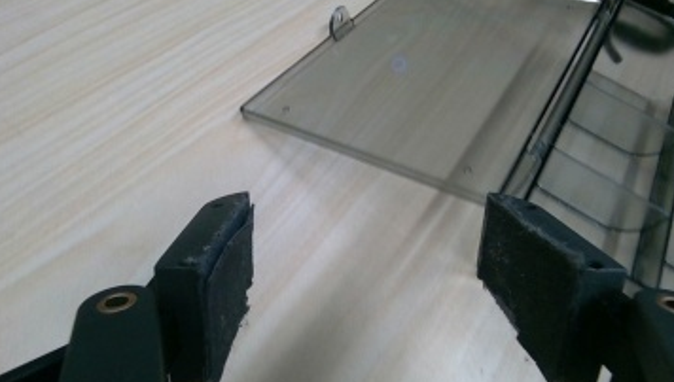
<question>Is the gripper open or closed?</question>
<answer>Open</answer>
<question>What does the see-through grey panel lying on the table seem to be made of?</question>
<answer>Clear, tinted plastic</answer>
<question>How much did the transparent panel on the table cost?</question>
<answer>Can't tell from the photo</answer>
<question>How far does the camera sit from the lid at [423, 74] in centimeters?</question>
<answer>23.9 cm</answer>
